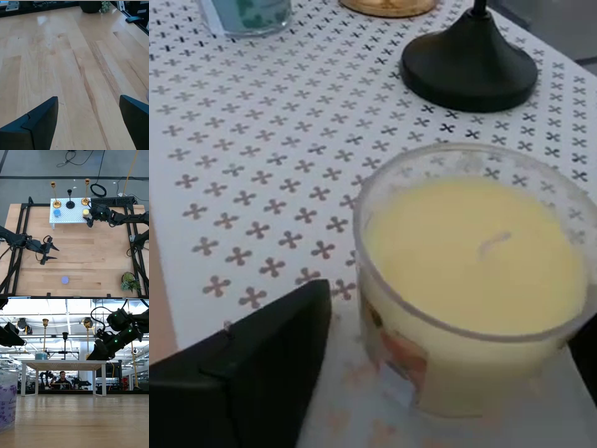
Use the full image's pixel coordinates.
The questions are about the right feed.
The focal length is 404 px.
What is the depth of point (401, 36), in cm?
22.8
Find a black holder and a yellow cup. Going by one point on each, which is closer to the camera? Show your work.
Black holder: at (469, 72), depth ≈ 18.1 cm
Yellow cup: at (475, 285), depth ≈ 7.6 cm
Depths: 7.6 < 18.1
Closer: yellow cup
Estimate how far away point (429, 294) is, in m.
0.074
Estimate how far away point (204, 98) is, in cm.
17.3
